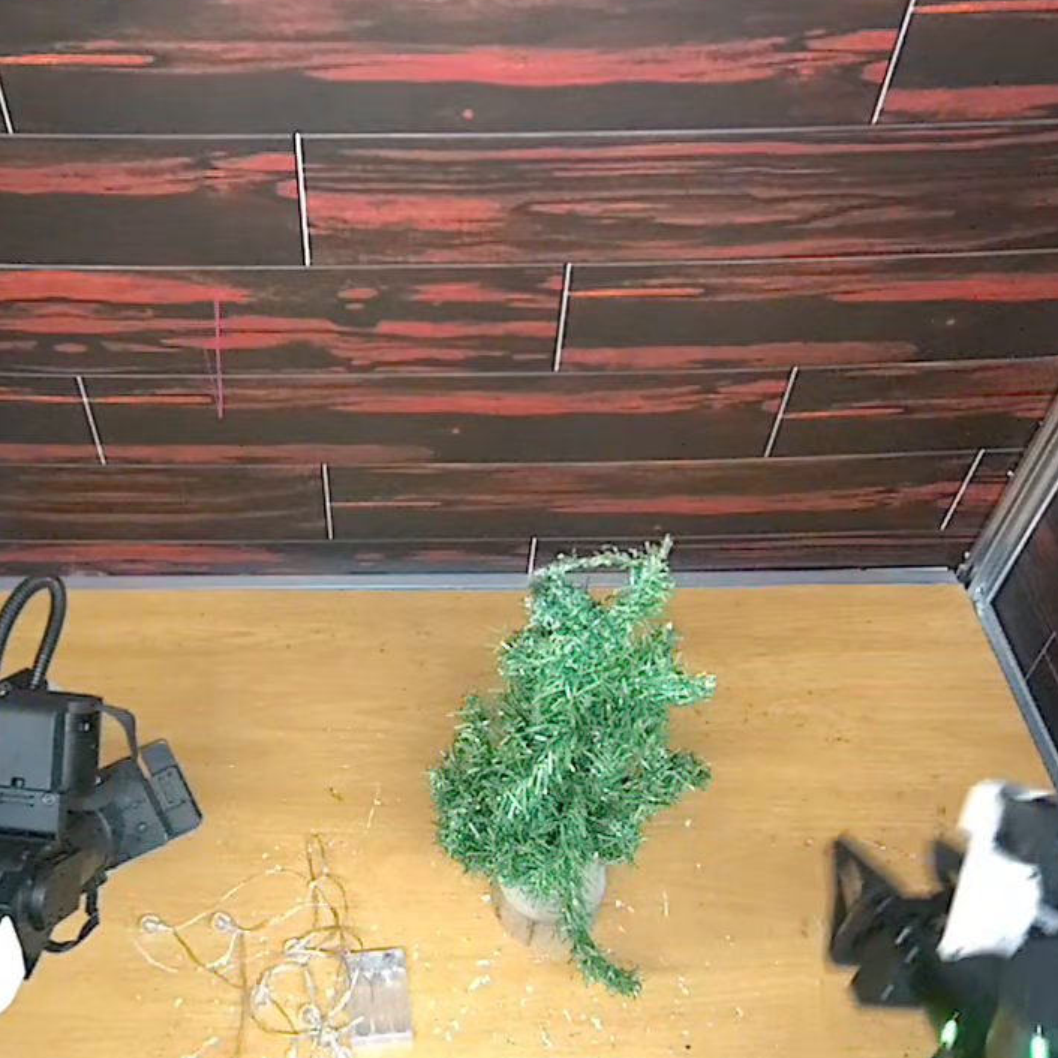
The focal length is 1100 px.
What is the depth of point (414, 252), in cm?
93.8
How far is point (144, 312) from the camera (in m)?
0.99
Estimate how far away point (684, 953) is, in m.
0.95
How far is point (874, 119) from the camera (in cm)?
85.8
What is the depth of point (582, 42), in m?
0.81
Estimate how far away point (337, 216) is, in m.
0.91
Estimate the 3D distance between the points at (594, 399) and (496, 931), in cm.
51.1
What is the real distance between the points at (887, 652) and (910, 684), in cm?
4.9
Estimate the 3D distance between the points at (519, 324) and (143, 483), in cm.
41.8
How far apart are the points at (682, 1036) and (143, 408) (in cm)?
75.3
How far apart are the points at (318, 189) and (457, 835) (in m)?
0.54
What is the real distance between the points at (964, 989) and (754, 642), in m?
0.65
